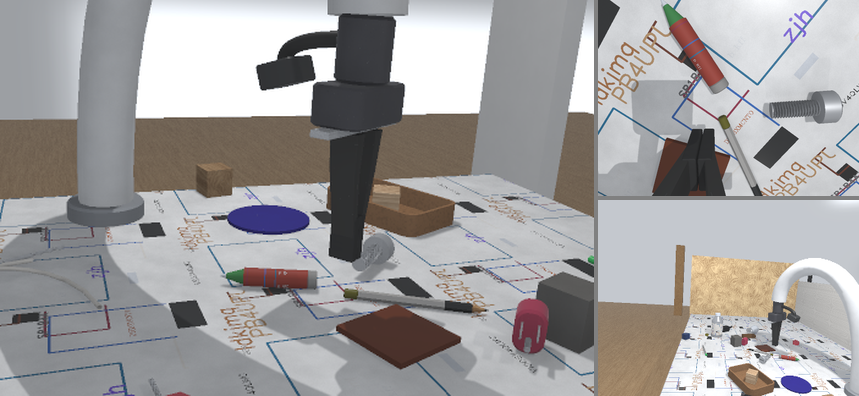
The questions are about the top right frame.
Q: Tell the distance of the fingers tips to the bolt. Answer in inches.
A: About 4 inches from the bolt.
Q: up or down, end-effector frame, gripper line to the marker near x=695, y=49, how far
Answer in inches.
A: Around 3 inches up, I think.
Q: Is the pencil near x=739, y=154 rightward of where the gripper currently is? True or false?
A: true
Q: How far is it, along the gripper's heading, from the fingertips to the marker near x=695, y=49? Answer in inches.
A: Approx. 1 inch.
